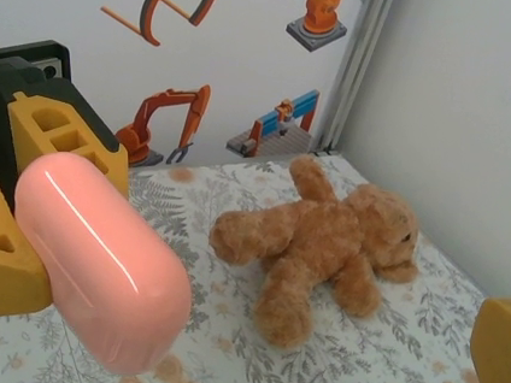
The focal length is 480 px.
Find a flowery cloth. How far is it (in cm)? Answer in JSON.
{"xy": [388, 376], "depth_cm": 51.2}
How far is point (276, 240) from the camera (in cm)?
55.0
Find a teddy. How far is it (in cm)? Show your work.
Position in the image: (356, 240)
Opposite edges: (285, 204), (369, 315)
Apparent span = √((369 − 285)² + (315 − 204)²) = 139 px
Actual span ≈ 16.4 cm
Distance from the camera = focal length × actual span / apparent span = 480 × 16.4 / 139 = 56.6 cm
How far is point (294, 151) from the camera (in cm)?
97.6
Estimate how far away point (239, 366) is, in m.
0.487
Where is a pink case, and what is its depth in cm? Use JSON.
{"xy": [121, 282], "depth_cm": 10.6}
